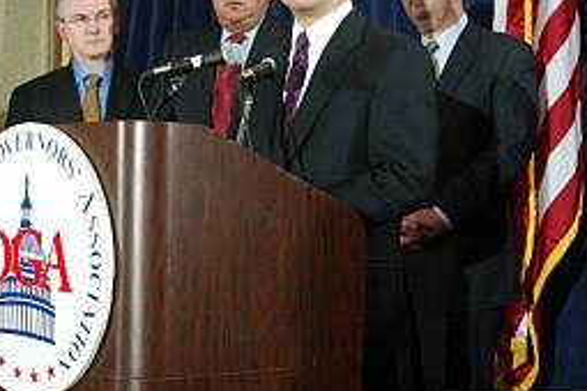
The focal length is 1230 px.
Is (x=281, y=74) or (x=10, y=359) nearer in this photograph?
(x=10, y=359)

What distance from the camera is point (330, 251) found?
1.99m

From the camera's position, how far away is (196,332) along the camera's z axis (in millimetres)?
1770

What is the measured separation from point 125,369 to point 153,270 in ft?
0.48

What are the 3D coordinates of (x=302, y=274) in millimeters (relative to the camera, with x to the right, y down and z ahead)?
(14, 125, 1927)

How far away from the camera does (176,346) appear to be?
1745 mm

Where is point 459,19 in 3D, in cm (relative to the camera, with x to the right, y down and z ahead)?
(49, -52, 367)

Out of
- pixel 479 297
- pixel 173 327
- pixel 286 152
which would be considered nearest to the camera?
pixel 173 327

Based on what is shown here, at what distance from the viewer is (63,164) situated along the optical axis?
1.81m

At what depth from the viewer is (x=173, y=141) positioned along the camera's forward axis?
1.76 m

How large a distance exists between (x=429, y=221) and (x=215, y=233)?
1.61 m

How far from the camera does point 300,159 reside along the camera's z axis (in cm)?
233

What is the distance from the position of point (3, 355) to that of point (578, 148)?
7.36 ft

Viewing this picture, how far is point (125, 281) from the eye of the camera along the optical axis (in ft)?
5.65

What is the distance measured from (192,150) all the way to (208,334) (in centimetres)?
27

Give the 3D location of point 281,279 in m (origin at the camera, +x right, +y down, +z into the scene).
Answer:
(-0.02, 0.13, 1.89)

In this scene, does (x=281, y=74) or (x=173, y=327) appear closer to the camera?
(x=173, y=327)

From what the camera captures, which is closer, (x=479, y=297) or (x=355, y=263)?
(x=355, y=263)

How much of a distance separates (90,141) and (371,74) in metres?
0.70

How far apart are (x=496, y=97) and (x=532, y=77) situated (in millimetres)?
147

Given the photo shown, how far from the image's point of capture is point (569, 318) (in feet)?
13.2

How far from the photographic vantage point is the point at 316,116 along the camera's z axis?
2.32 metres

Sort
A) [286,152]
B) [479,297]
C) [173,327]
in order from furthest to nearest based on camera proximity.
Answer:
[479,297], [286,152], [173,327]
